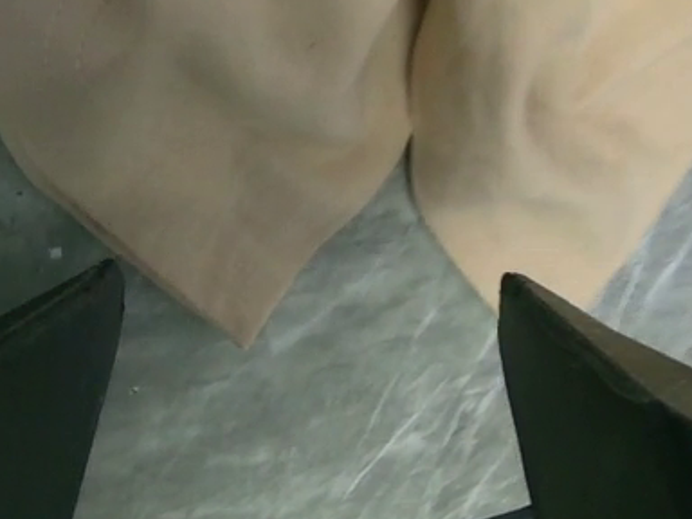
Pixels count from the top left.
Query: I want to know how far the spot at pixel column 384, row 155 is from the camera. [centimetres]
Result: 19 centimetres
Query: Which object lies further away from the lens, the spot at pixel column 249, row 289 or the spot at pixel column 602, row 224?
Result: The spot at pixel column 602, row 224
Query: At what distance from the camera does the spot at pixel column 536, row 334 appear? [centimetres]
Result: 12 centimetres
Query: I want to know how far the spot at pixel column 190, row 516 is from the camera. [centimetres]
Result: 21 centimetres
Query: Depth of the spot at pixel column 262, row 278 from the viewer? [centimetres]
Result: 18 centimetres
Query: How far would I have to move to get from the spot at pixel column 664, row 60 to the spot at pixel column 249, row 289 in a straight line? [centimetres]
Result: 16 centimetres
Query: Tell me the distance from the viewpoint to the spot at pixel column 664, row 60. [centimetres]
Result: 24 centimetres
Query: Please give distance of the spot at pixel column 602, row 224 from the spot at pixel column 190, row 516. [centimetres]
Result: 17 centimetres
